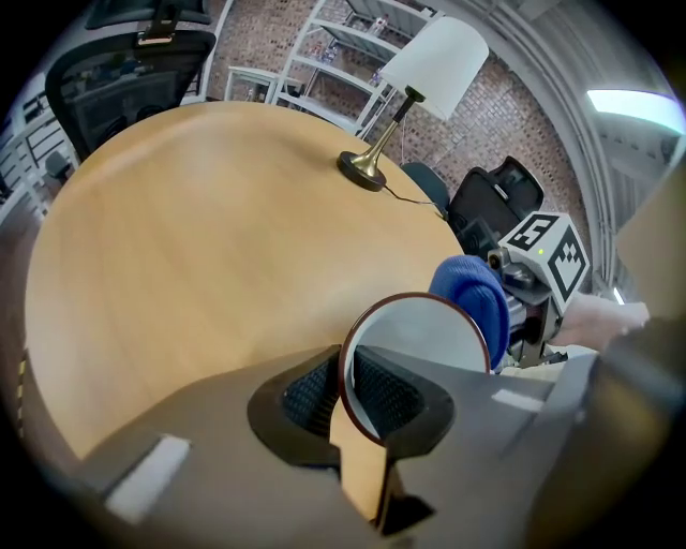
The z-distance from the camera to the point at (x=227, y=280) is 0.130 metres.
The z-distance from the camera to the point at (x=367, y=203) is 0.307 metres.
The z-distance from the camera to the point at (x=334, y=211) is 0.246 metres.
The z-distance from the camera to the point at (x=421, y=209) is 0.460 metres.
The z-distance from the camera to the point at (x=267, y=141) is 0.266 metres.
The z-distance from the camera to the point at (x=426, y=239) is 0.360 metres.
